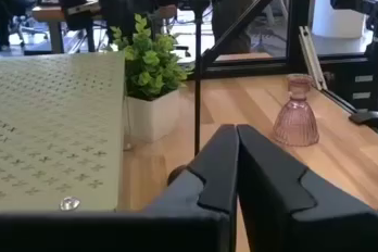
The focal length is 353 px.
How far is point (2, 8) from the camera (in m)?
3.55
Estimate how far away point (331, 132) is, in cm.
54.3
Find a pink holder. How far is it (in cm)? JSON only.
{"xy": [296, 113], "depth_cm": 51.4}
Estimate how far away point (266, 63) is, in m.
0.83
